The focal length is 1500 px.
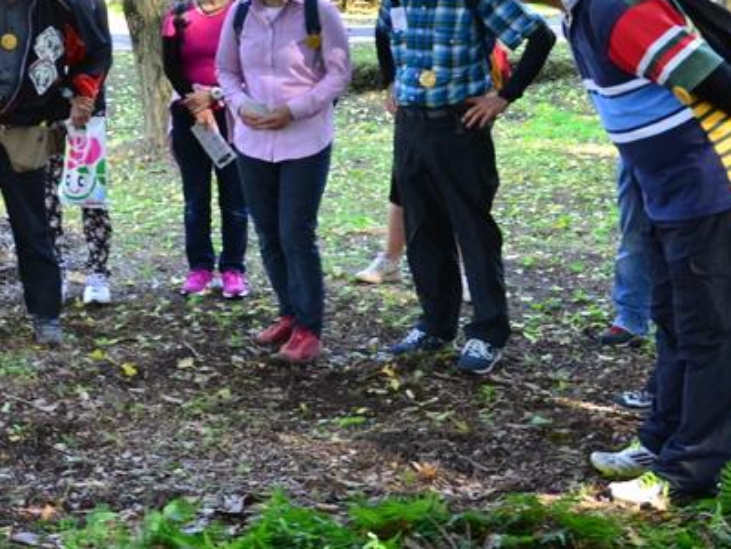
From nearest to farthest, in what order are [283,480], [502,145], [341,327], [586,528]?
[586,528] → [283,480] → [341,327] → [502,145]

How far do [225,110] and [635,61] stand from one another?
3.77 meters

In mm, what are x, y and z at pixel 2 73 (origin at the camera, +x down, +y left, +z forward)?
(-950, 1719, 6958)

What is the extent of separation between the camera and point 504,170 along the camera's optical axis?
13.0 m

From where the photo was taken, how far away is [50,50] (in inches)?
279

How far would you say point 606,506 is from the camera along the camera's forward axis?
507cm

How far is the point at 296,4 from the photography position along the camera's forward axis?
691cm

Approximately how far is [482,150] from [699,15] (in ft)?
5.40

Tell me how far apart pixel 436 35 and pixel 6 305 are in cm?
292

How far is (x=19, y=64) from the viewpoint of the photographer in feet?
22.9

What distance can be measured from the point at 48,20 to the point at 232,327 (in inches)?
71.5

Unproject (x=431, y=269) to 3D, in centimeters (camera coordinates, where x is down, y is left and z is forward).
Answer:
(-3, -29, 698)

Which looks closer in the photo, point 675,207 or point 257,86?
point 675,207

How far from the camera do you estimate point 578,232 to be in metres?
10.2

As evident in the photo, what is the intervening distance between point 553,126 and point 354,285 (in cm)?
726

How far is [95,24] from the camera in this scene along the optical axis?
23.7 feet

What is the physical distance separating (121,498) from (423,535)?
125cm

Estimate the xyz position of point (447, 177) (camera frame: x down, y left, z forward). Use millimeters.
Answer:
(-426, -354, 6668)

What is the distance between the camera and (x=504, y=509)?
15.6 feet

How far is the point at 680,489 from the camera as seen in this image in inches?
199

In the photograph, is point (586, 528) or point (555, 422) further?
point (555, 422)

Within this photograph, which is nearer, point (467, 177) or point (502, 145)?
point (467, 177)

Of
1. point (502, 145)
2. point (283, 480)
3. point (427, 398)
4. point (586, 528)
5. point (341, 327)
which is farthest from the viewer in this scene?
point (502, 145)
